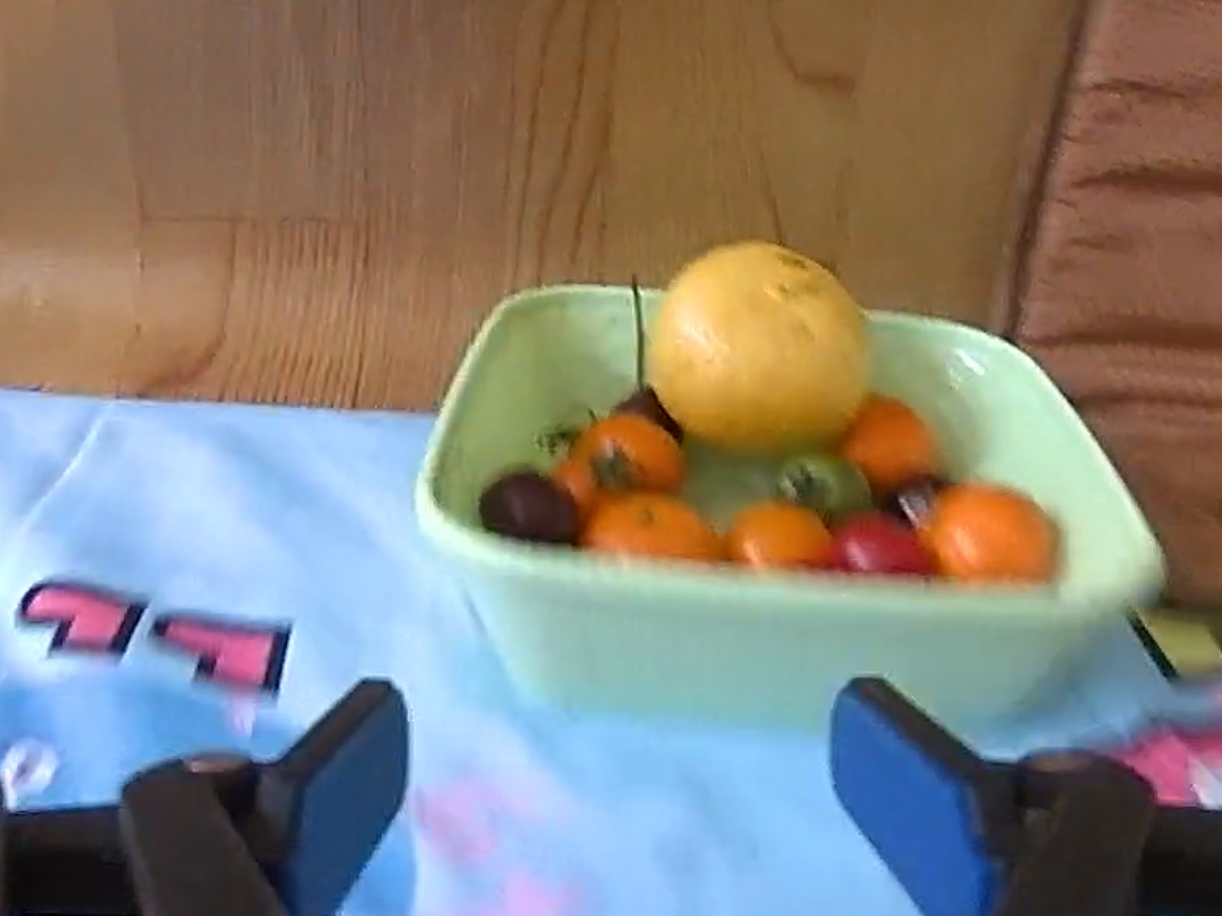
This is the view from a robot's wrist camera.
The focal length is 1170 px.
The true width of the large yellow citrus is 6.6 centimeters.
